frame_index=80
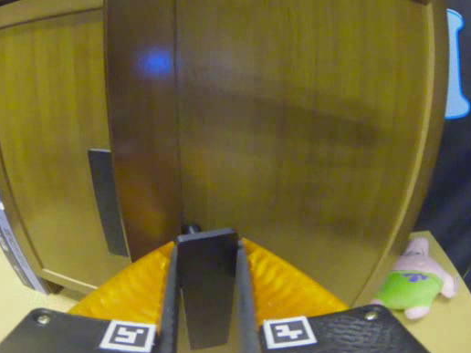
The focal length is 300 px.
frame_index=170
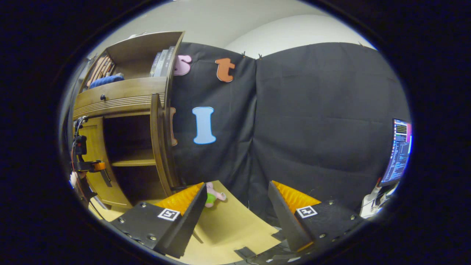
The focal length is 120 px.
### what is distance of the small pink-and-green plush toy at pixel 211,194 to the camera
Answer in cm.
60.4

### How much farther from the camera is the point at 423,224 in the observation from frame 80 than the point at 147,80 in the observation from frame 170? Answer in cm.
45.7

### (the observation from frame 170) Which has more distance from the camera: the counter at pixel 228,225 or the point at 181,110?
point at 181,110

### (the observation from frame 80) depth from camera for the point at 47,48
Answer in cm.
23.1

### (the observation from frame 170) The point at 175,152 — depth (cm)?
81.0

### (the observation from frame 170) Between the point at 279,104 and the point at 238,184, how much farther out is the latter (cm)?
26.9

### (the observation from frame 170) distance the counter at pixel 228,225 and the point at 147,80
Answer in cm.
83.6

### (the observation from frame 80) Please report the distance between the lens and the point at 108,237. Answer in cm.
31.0

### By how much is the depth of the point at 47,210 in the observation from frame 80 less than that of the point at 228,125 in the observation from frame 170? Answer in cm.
64.2

